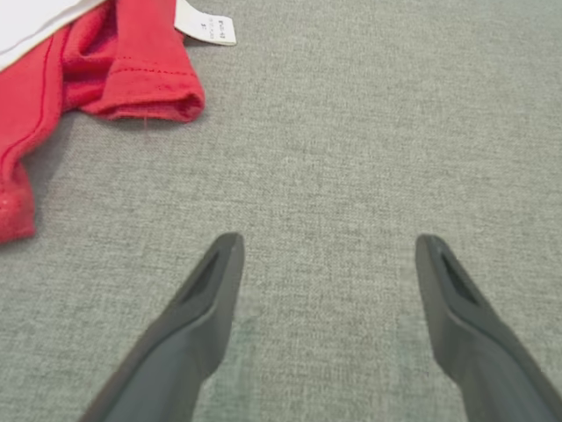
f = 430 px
Please estimate how far pixel 240,360 lies from pixel 267,110. Report lengths in cm. No need to be exact.
Looks like 11 cm.

Looking at this photo, what's the depth of pixel 267,110, in cm? No need to be exact.
Somewhere near 18 cm.

what is distance between pixel 160,4 and pixel 104,222
Report lengths in cm. No need to be exact.
It's about 10 cm.

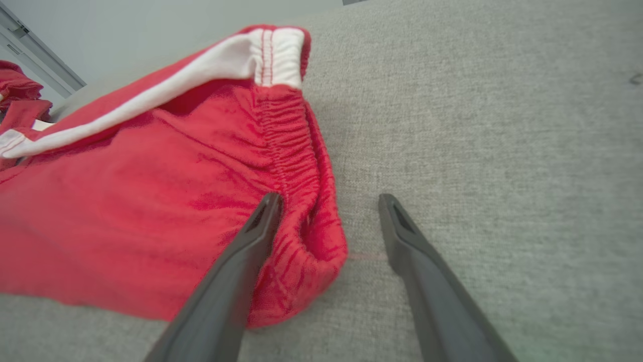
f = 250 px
Please estimate how far pixel 565,96 lies from pixel 111,83. Report lengths in cm. No need to be exact.
Looks like 45 cm.

Looking at this photo, what's the depth of pixel 537,172, in cm? No need to be exact.
Somewhere near 8 cm.

what is distance between pixel 364,48 and pixel 509,197
Report lengths in cm. No need to be exact.
It's about 13 cm.

